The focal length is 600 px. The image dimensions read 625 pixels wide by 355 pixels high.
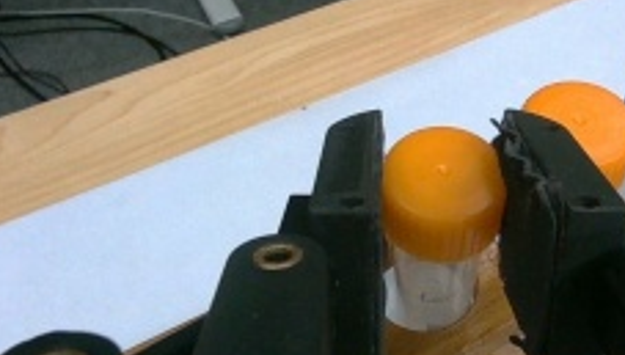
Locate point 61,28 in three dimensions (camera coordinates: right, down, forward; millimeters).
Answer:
(-587, -354, 1476)

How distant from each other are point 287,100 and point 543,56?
0.138 metres

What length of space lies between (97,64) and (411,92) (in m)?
1.218

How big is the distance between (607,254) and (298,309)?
0.122ft

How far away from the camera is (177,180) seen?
27.2 cm

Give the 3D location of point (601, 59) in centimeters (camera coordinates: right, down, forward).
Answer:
(14.9, -6.1, 29.1)

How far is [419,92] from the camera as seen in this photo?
290mm

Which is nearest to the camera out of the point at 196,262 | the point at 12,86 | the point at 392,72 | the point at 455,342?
the point at 455,342

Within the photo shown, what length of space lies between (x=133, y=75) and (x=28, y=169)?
0.076 m

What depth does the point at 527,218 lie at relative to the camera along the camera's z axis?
0.252 feet

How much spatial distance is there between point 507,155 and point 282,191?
184mm

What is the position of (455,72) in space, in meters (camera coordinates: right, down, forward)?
(0.073, -0.053, 0.297)

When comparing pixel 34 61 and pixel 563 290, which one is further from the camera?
pixel 34 61

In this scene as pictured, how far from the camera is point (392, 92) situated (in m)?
0.292

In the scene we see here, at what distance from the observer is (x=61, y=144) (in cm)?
32.4

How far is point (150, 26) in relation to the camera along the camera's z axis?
144.0cm

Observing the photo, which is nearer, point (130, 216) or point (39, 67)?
point (130, 216)

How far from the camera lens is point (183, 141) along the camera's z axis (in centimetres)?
31.6

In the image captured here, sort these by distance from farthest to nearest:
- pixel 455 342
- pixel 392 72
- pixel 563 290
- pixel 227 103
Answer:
pixel 227 103 → pixel 392 72 → pixel 455 342 → pixel 563 290

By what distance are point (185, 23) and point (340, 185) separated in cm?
142.9

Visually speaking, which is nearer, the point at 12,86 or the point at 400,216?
the point at 400,216

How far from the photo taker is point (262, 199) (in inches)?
10.21

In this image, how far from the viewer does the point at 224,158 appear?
0.911ft
